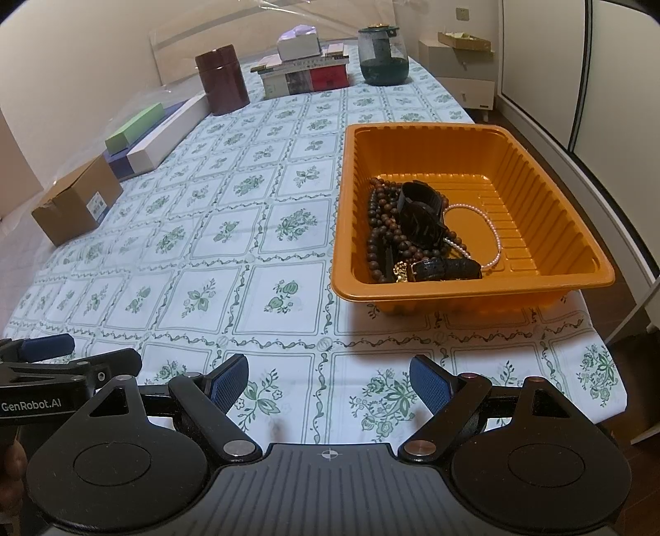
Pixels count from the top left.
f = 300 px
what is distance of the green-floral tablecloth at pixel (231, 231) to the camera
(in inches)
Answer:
14.0 inches.
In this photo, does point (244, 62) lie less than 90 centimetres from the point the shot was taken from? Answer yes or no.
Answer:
No.
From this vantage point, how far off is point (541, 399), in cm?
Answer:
7.1 centimetres.
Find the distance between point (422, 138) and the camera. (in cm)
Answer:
34.6 centimetres.
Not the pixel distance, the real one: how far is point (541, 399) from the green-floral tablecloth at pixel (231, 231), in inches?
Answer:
13.8 inches.
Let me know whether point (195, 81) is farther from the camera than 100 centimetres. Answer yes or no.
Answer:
Yes.
